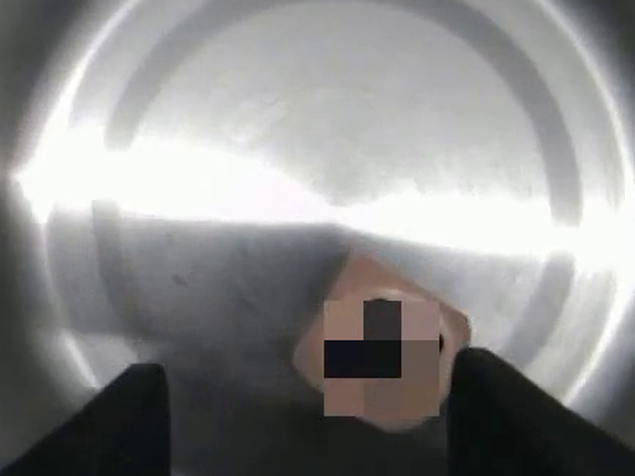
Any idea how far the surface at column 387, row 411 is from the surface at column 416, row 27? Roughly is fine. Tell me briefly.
Somewhere around 4 inches.

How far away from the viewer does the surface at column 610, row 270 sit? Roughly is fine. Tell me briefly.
7 inches or so.

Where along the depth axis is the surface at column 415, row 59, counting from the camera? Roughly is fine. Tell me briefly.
Approximately 7 inches.

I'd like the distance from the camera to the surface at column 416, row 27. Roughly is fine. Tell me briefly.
7 inches, roughly.

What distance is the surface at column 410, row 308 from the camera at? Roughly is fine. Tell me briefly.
6 inches, roughly.

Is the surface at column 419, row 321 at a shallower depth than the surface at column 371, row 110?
Yes.

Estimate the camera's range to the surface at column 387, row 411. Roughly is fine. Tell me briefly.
The surface at column 387, row 411 sits about 6 inches away.

